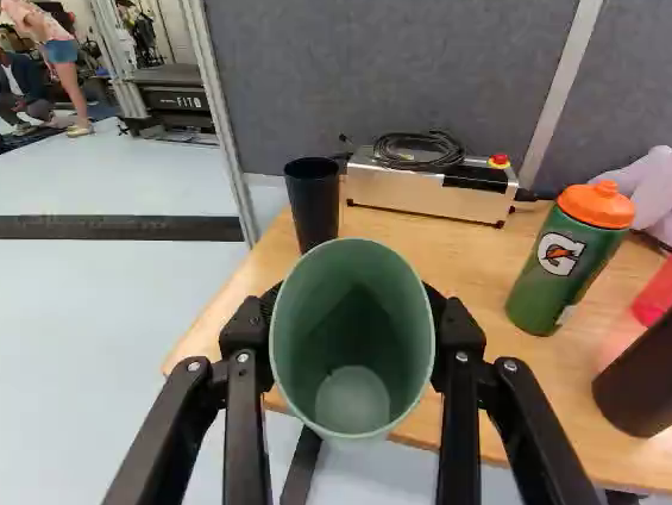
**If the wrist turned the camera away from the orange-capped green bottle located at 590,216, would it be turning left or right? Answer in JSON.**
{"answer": "left"}

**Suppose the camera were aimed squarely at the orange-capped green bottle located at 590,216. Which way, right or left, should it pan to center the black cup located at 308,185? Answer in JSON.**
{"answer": "left"}

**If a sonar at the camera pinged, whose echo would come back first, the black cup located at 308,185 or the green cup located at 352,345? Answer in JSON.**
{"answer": "the green cup"}

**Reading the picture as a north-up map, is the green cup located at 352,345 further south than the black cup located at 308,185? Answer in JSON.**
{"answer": "yes"}

